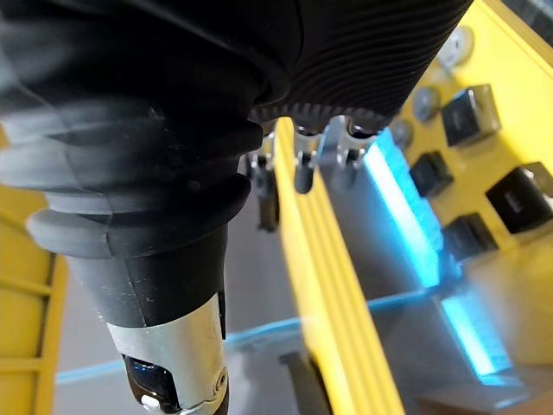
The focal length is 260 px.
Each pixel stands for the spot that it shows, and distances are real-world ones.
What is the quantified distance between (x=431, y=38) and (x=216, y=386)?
142 millimetres

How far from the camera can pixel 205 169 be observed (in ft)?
0.201

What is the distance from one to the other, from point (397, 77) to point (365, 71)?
1.2cm

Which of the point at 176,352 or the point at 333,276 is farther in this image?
the point at 333,276

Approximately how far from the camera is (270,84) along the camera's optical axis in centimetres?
6.9

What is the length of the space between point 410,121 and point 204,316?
858mm

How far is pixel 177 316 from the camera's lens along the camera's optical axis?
0.083m

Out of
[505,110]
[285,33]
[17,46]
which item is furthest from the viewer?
[505,110]

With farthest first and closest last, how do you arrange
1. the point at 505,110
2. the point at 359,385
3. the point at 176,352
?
the point at 505,110
the point at 359,385
the point at 176,352

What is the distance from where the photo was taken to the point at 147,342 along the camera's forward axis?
84 millimetres

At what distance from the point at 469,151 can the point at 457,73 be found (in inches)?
6.95

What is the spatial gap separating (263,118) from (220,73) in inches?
1.78

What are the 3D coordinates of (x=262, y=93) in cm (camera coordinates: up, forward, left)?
(3.5, 7.2, 0.2)

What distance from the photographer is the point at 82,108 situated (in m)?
0.046

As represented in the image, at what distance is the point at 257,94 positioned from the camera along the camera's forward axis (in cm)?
6.8

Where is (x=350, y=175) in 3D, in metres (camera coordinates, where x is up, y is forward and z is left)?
(0.028, 0.170, -0.051)

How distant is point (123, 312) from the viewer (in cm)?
7.4

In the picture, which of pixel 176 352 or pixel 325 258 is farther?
pixel 325 258

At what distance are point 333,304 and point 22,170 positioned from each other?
1.088 feet

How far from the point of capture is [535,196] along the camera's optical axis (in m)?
0.477

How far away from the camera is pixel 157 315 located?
7.9 centimetres

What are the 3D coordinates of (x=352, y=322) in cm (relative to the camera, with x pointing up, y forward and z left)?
(-12.9, 33.0, -10.2)

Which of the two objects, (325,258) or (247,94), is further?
(325,258)
